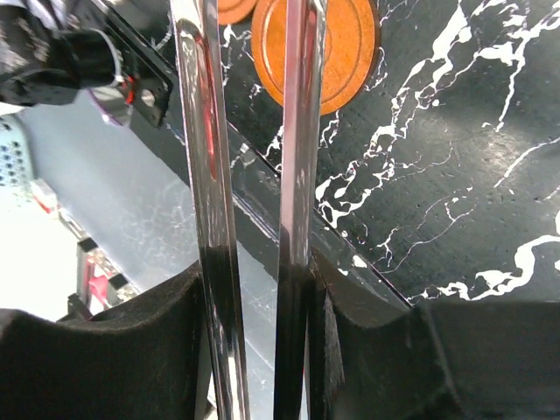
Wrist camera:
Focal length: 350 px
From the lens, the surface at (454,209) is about 261 millimeters away.
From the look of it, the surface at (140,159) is 491 millimeters from the camera.
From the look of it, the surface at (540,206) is 227 millimeters from the camera.
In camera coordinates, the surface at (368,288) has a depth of 346 millimeters.
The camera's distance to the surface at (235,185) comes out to 396 millimeters.
